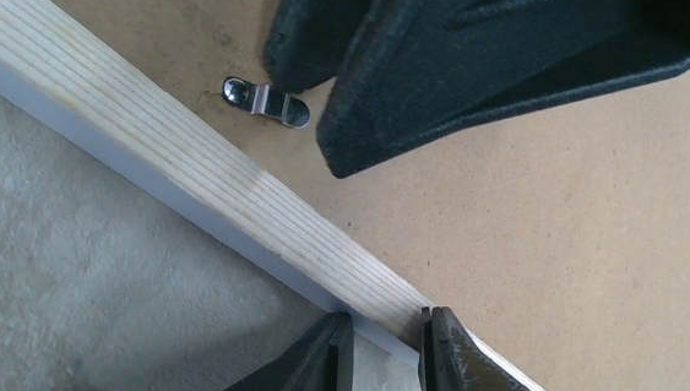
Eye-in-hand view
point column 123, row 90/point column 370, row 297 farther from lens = point column 370, row 297
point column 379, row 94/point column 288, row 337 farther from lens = point column 288, row 337
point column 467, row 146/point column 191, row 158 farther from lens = point column 467, row 146
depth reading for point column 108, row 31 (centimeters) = 11.9
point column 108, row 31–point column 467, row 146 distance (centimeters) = 10.8
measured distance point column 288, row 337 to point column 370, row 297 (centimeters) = 2.5
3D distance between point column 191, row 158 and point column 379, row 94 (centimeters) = 4.4
